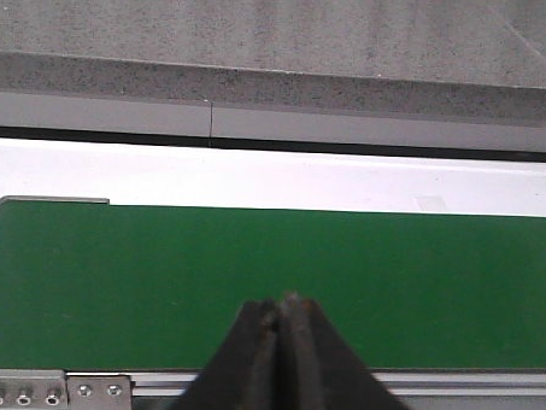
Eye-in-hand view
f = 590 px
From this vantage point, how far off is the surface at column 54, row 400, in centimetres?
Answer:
32.3 centimetres.
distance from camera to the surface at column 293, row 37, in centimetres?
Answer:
66.4 centimetres.
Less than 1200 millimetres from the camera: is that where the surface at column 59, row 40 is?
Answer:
Yep.
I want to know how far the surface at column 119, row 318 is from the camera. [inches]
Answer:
13.9 inches.
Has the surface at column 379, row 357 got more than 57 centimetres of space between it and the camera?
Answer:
Nope.
